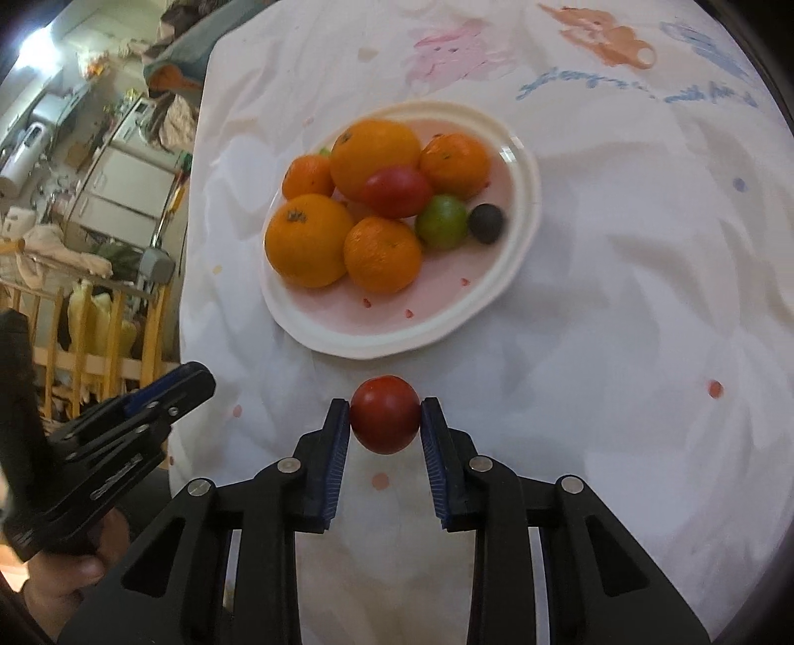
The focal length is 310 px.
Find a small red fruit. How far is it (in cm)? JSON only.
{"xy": [384, 406], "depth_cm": 11.9}
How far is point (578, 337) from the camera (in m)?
0.126
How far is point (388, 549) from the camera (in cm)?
14.0
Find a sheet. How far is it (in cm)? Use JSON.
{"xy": [632, 361], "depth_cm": 10.6}
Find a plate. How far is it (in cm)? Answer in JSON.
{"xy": [346, 321], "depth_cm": 19.1}
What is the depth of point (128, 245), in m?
1.574
